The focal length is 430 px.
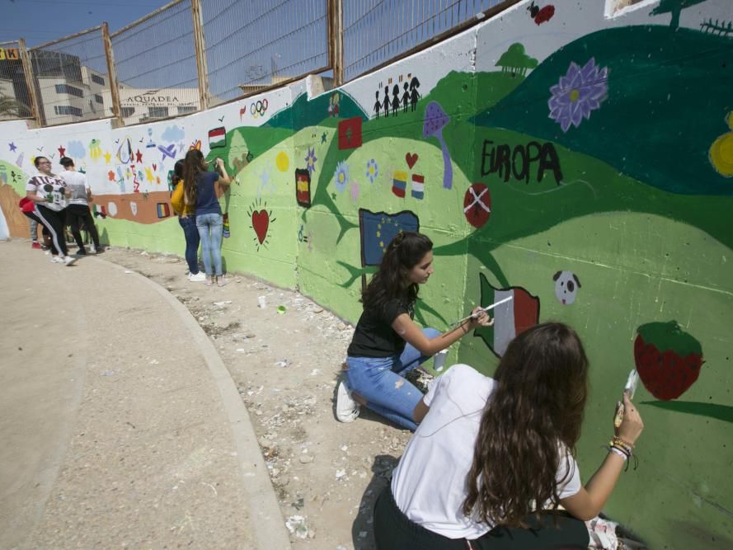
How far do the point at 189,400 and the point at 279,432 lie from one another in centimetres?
85

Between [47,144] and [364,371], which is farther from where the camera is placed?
[47,144]

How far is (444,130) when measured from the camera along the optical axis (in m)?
3.26

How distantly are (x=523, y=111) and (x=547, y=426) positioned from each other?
6.22 ft

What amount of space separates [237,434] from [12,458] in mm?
1390

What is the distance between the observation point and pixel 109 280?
715 centimetres

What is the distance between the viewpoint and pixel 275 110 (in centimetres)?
579

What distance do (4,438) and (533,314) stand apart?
3644mm

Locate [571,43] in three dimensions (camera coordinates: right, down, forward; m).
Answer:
(1.06, -1.19, 2.20)

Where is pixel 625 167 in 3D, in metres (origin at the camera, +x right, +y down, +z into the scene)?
(1.22, -0.50, 2.00)

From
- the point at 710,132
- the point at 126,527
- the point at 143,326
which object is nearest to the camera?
the point at 710,132

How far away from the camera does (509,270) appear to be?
9.18 feet

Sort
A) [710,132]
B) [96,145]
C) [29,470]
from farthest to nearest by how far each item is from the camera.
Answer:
[96,145] → [29,470] → [710,132]

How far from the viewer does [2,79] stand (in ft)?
37.6

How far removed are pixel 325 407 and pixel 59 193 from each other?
7971 millimetres

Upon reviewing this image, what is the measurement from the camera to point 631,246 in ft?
6.64

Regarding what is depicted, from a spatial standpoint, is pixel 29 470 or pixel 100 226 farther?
pixel 100 226

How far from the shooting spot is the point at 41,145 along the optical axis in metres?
10.6

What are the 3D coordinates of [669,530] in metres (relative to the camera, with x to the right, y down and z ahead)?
(1.42, 1.20, 1.98)

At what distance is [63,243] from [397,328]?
8442 mm

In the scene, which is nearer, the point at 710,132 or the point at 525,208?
the point at 710,132

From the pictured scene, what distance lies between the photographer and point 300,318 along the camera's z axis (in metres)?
5.31

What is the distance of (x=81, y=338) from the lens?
4.77 metres
